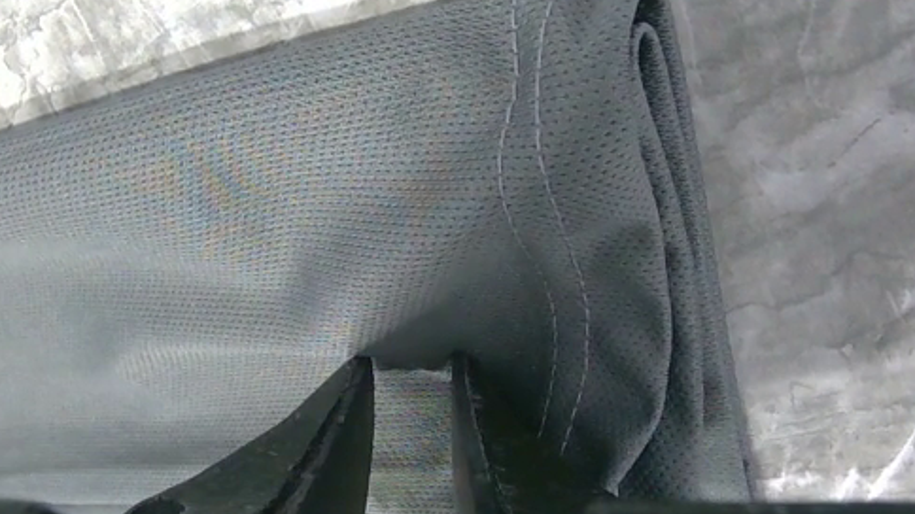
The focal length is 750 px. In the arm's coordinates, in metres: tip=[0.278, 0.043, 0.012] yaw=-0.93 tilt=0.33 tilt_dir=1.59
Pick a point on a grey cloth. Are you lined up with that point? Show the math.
Grey cloth: pixel (70, 307)
Where the gripper would land: (410, 376)
Gap right in the picture ≈ -0.081 m
Gap up in the picture ≈ 0.000 m
Picture right, in the arm's axes = (cos(yaw), sin(yaw)) = (cos(-0.93), sin(-0.93)) = (0.598, -0.802)
Picture up, in the arm's axes = (-sin(yaw), cos(yaw)) = (0.802, 0.598)
Move = gap right × picture right + gap up × picture up = -0.081 × (0.598, -0.802) + 0.000 × (0.802, 0.598) = (-0.048, 0.065) m
Goal = tip + move = (0.278, 0.043) + (-0.048, 0.065) = (0.230, 0.108) m
Length of the move = √((-0.048)² + 0.065²) = 0.081 m
Lined up (within 0.02 m)? 0.081 ≥ 0.02, so no
